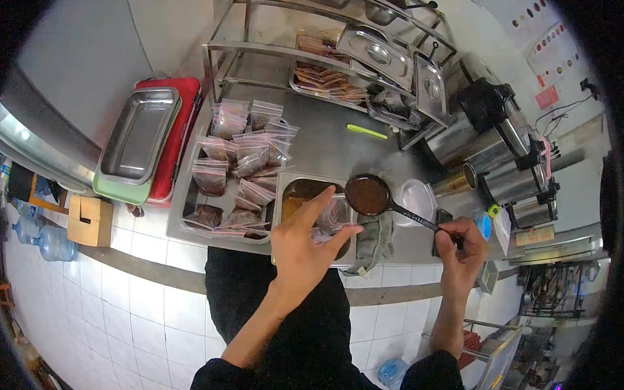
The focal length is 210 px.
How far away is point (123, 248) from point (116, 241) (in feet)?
0.273

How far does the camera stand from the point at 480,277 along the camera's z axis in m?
1.361

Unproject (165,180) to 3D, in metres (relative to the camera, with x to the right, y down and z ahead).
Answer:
(-0.340, -0.038, 0.396)

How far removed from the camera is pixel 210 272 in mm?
473

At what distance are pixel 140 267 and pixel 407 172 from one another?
152.4 centimetres

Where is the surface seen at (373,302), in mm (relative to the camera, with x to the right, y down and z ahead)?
(470, 789, 1349)

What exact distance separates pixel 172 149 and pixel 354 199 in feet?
1.428

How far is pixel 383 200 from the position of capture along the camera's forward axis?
0.205 meters

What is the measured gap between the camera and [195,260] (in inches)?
42.40

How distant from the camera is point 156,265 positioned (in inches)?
38.05

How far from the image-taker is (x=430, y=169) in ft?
1.908

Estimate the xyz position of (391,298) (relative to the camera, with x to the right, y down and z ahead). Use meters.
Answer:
(0.633, 0.804, 1.394)

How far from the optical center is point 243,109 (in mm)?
436

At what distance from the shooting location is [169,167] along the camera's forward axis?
398 mm

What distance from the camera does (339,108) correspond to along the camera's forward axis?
0.649 m
